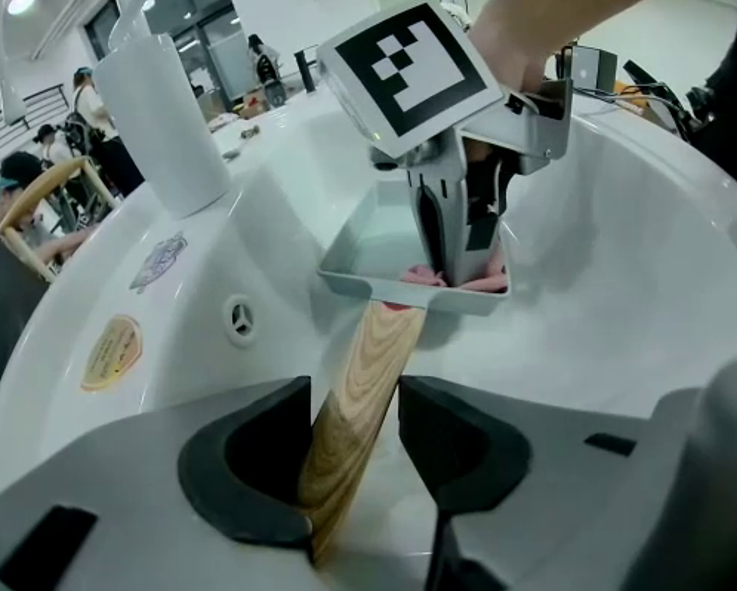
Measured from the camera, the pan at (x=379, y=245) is 23 centimetres away.
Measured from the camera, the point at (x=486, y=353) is 18 centimetres away.
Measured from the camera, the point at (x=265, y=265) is 13 centimetres away.
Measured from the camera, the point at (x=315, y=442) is 9 centimetres away.
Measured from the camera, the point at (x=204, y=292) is 9 centimetres away.
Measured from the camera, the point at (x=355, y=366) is 12 centimetres away.
